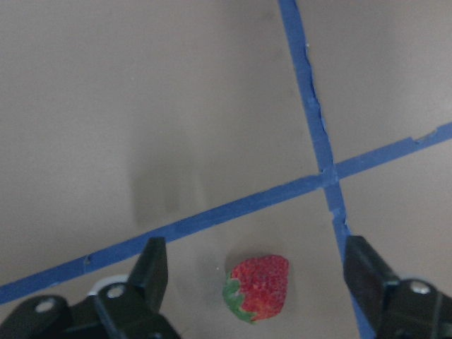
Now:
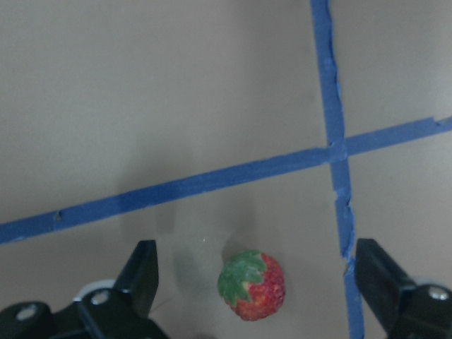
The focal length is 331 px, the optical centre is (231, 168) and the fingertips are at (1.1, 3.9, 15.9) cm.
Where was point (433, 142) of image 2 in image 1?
[415, 158]
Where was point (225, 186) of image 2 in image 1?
[232, 218]
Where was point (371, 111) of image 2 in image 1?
[354, 139]
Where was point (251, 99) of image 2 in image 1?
[247, 140]
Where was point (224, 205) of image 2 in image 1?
[233, 234]
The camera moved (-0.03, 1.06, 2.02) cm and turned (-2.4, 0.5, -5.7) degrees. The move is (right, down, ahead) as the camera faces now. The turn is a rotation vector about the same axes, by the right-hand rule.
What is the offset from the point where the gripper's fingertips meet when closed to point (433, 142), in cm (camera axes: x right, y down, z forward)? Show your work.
Same point in image 1: (415, 158)
Lens distortion: small
Corrected for the turn = (415, 158) rotated by (2.4, -0.5, 5.7) degrees = (412, 162)
Parallax in x = 412 - 433 = -21 px
Pixels from centre = 412 - 231 = 181 px
Depth = (focal length * move right - pixels from centre * move ahead) / parallax = (331 * (-0.03) - 181 * 2.02) / (-21) = (-9.93 - 365.62) / (-21) = -375.55 / (-21) = 17.9 cm
Right of the camera = (x - centre x) * depth / focal length = (433 - 231) * 17.9 / 331 = 10.9 cm
Down from the camera = (y - centre y) * depth / focal length = (142 - 168) * 17.9 / 331 = -1.4 cm
Offset = (right, down, depth) - fingertips = (10.9, -1.4, 17.9) - (1.1, 3.9, 15.9) = (9.8, -5.3, 2.0) cm
Between the fingers? no
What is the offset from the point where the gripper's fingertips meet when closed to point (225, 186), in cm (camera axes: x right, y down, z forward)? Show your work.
Same point in image 1: (232, 218)
Lens distortion: small
Corrected for the turn = (232, 218) rotated by (2.4, -0.5, 5.7) degrees = (225, 204)
Parallax in y = 204 - 186 = 18 px
Pixels from centre = 204 - 168 = 36 px
Depth = (focal length * move down - pixels from centre * move ahead) / parallax = (331 * 1.06 - 36 * 2.02) / 18 = (350.86 - 72.72) / 18 = 278.14 / 18 = 15.5 cm
Right of the camera = (x - centre x) * depth / focal length = (225 - 231) * 15.5 / 331 = -0.3 cm
Down from the camera = (y - centre y) * depth / focal length = (186 - 168) * 15.5 / 331 = 0.8 cm
Offset = (right, down, depth) - fingertips = (-0.3, 0.8, 15.5) - (1.1, 3.9, 15.9) = (-1.4, -3.1, -0.4) cm
Between the fingers? no
